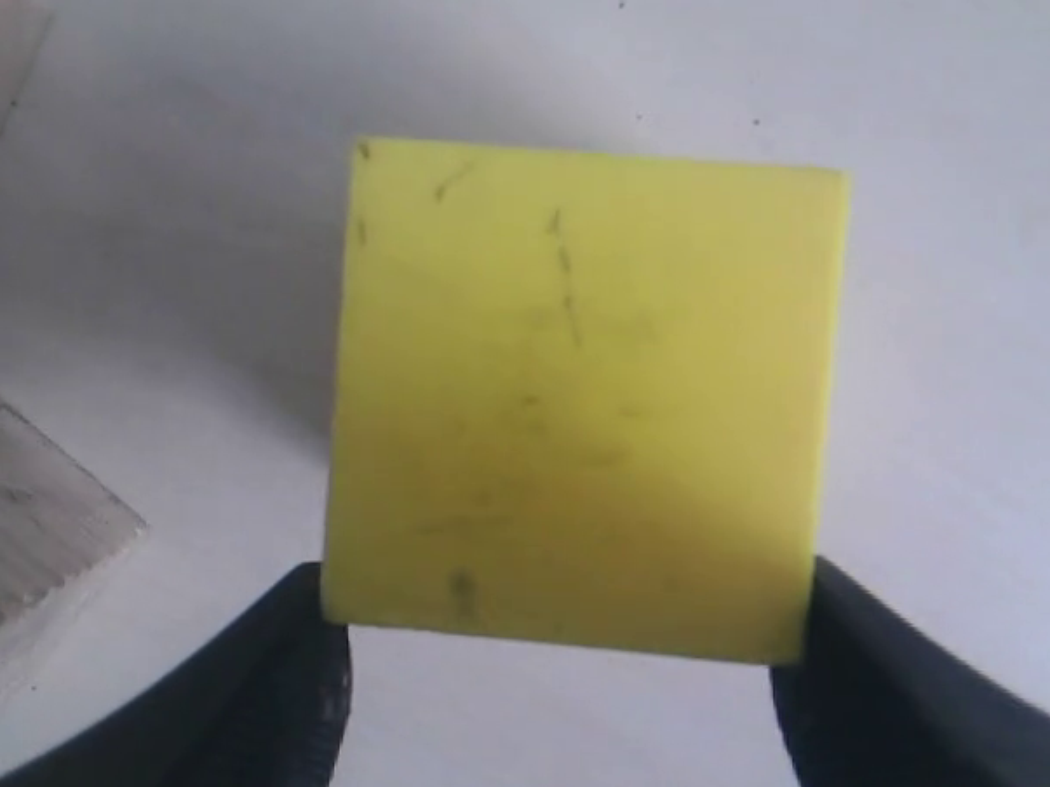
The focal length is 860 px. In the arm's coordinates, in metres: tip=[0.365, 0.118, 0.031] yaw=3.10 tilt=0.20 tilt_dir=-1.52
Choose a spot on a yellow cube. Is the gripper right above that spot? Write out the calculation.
Yellow cube: at (580, 401)
Where the gripper would land: (557, 513)
Offset right in the image ≈ 0.001 m
Offset up in the image ≈ 0.036 m
Image right, in the arm's axes = (cos(yaw), sin(yaw)) = (cos(3.10), sin(3.10)) = (-0.999, 0.042)
Image up, in the arm's axes = (-sin(yaw), cos(yaw)) = (-0.042, -0.999)
Move = offset right × image right + offset up × image up = 0.001 × (-0.999, 0.042) + 0.036 × (-0.042, -0.999) = (-0.003, -0.036) m
Goal = tip + move = (0.365, 0.118) + (-0.003, -0.036) = (0.362, 0.082) m
Distance to move = √((-0.003)² + (-0.036)²) = 0.036 m
Lined up (within 0.02 m)? 0.036 ≥ 0.02, so no
